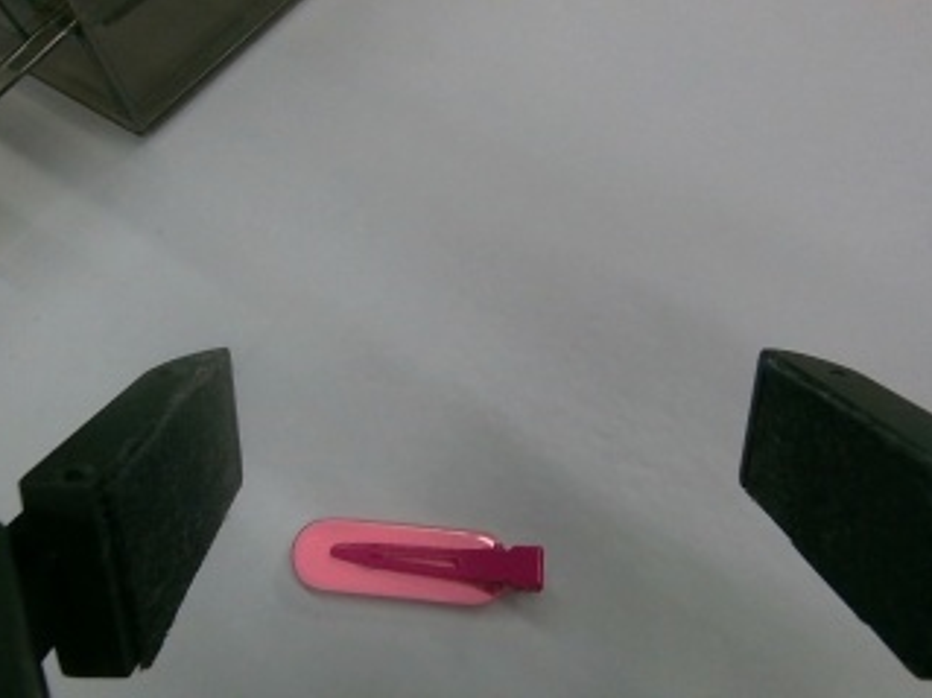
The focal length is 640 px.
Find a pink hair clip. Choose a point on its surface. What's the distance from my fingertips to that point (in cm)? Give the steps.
Where the fingertips would meet: pixel (489, 396), depth ≈ 11.2 cm
Pink hair clip: pixel (392, 559), depth ≈ 13.8 cm
Forward = object depth - fingertip depth = 13.8 - 11.2 = 2.6 cm
Right of the fingertips ≈ -1.9 cm
Down from the fingertips ≈ 3.8 cm
Distance = sqrt(forward^2 + right^2 + down^2) = sqrt(2.6^2 + (-1.9)^2 + 3.8^2) = 5.0 cm
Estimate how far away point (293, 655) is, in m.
0.131
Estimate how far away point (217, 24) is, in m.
0.183
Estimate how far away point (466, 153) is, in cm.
18.8
